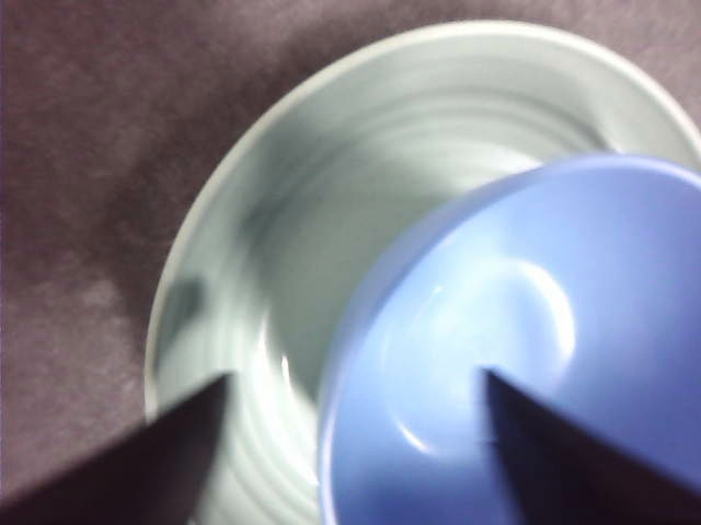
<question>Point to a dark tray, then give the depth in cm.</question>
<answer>dark tray not found</answer>
<question>Where in the image can you see the plate?</question>
<answer>column 285, row 218</answer>
<question>Would you say the point at column 495, row 142 sits under 20 cm away from the camera?</question>
<answer>yes</answer>
<question>Can you estimate how far the bowl at column 527, row 361 is from the point at column 464, row 33? (Unit: cm) Just the number.</question>
<answer>11.4</answer>
<question>Say which is more distant from the camera: the point at column 309, row 265 or the point at column 647, row 199.</question>
<answer>point at column 309, row 265</answer>
